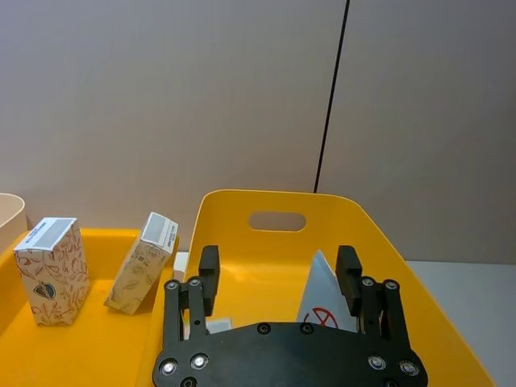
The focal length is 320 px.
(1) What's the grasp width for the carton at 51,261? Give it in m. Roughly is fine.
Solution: Maybe 0.07 metres.
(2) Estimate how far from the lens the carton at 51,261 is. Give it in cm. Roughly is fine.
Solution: Estimated at 30 centimetres.
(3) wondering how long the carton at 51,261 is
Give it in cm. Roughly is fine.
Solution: I'd guess 11 centimetres.
